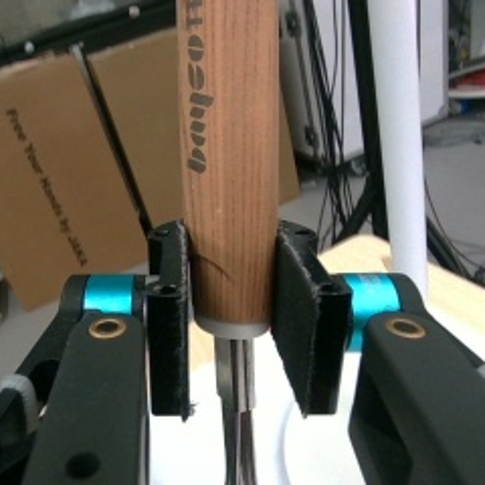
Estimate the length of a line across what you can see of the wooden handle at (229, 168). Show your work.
Real size ≈ 2.0 cm
Endpoints: (182, 168), (277, 168)
Size in pixels = 277 − 182 = 95 px
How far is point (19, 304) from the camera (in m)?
2.070
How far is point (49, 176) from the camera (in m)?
1.768
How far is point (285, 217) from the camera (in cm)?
203.9
